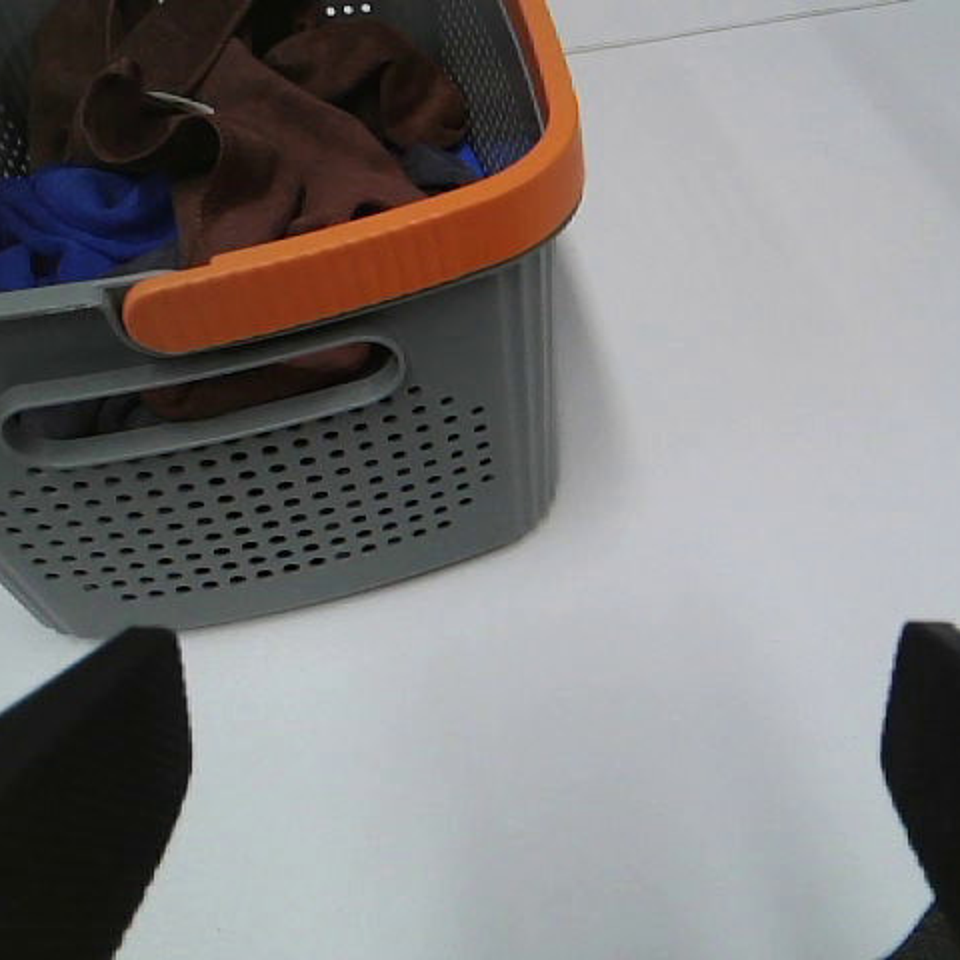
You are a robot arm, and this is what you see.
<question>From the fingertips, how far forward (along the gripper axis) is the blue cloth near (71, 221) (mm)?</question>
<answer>362mm.</answer>
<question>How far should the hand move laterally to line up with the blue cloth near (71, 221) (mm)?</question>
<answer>Left: 208mm.</answer>
